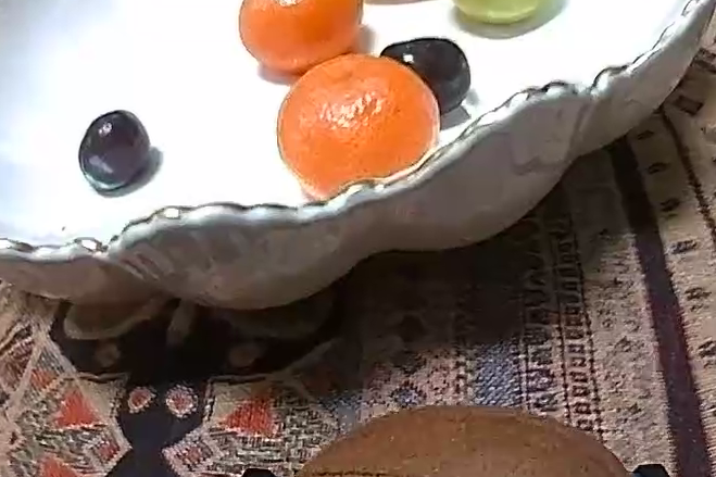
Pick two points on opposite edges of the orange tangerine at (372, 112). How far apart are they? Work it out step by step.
Real span ≈ 4.4 cm
Edges: (278, 146), (430, 92)
Span in pixels = √((430 - 278)² + (146 - 92)²) = 161 px
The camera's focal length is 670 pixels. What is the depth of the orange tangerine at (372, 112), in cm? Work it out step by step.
Depth = focal length × real span / span in pixels = 670 × 4.4 / 161 = 18.3 cm
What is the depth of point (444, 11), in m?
0.257
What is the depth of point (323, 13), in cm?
22.0
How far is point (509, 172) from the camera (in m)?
0.126
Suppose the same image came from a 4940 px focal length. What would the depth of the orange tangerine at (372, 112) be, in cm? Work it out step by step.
Depth = focal length × real span / span in pixels = 4940 × 4.4 / 161 = 135.0 cm
